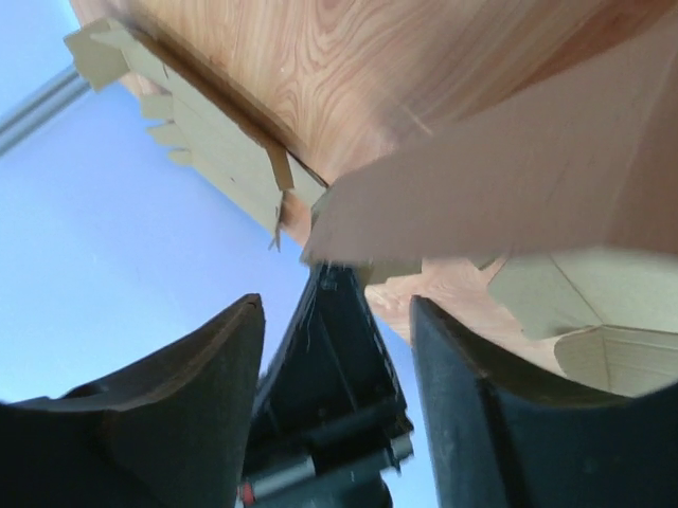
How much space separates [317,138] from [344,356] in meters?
0.217

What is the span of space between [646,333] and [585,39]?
0.195m

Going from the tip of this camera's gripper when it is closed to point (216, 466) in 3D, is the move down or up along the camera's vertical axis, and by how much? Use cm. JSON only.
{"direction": "down", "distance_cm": 2.6}

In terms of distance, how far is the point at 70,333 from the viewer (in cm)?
64.9

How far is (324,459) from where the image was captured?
20.9 cm

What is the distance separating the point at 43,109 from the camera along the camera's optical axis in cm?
67.3

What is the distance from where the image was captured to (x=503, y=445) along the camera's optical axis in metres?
0.069

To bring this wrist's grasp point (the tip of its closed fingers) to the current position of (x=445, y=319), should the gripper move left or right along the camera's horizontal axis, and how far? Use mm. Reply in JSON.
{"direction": "right", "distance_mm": 32}

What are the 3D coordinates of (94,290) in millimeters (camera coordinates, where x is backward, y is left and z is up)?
(-665, 357, -53)

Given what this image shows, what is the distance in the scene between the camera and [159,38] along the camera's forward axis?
0.445 m

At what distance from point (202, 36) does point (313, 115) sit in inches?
4.83

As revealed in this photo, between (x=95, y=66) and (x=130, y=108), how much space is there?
247 millimetres

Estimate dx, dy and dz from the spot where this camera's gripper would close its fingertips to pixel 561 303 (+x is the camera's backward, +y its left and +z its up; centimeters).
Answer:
(-16.6, -16.1, -1.7)

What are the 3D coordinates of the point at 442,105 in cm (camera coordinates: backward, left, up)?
(-25.2, -5.8, 8.3)

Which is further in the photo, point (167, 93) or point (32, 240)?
point (32, 240)

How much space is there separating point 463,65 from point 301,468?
205 millimetres

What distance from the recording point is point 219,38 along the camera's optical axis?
14.34 inches

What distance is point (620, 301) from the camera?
10.78 inches

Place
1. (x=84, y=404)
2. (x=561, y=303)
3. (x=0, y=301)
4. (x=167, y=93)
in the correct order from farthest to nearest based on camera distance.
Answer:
1. (x=0, y=301)
2. (x=167, y=93)
3. (x=561, y=303)
4. (x=84, y=404)

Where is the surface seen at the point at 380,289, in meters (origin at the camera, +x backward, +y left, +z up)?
(-0.581, -0.054, -0.045)

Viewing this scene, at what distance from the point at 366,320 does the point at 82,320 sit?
57.7cm

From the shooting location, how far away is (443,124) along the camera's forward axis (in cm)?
26.3

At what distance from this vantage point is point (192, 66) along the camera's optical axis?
0.440 m

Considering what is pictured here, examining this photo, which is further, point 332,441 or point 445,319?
point 332,441

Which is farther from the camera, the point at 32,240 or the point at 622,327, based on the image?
the point at 32,240

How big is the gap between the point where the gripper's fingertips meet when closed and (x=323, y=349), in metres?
0.082

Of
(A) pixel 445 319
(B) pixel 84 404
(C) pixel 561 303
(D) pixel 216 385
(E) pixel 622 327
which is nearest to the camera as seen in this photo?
(B) pixel 84 404
